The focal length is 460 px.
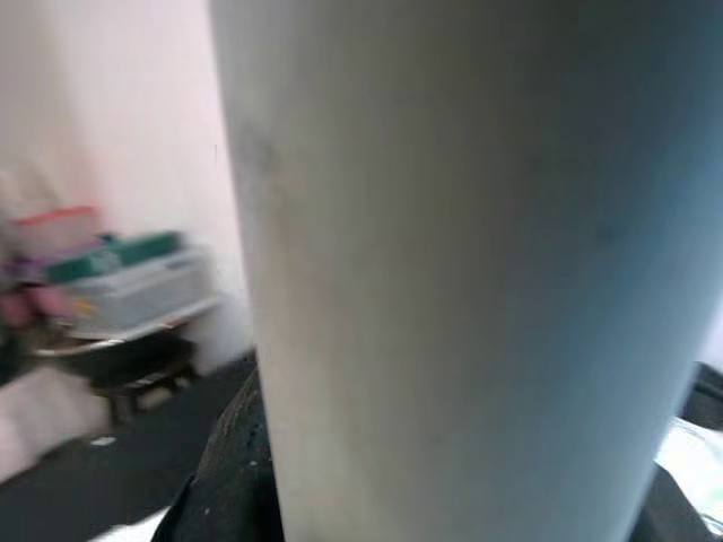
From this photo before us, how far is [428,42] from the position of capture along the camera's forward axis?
3.9 cm

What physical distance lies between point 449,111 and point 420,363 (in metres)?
0.025

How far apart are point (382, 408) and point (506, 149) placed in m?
0.030

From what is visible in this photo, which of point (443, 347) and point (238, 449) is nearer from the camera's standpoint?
point (443, 347)

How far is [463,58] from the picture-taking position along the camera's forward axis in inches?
1.54

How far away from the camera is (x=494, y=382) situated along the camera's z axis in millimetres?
47

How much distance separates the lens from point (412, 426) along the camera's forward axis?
0.167 feet

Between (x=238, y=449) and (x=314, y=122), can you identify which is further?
(x=238, y=449)

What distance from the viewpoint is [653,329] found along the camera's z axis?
0.158 feet

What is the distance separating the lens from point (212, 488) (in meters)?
0.064

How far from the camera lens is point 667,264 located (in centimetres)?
4.6

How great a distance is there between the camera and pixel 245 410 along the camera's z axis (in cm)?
7.1

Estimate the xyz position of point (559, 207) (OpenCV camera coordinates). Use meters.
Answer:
(0.018, -0.006, 0.041)

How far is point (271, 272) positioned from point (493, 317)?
1.04 inches

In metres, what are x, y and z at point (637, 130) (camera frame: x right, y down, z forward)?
(0.024, -0.012, 0.039)

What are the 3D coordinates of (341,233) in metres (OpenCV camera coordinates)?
(-0.002, -0.004, 0.046)

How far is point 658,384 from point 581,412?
0.036 ft

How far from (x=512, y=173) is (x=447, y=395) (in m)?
0.024

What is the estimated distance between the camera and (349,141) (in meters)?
0.043

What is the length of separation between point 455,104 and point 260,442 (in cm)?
5.4

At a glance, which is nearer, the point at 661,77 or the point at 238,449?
the point at 661,77
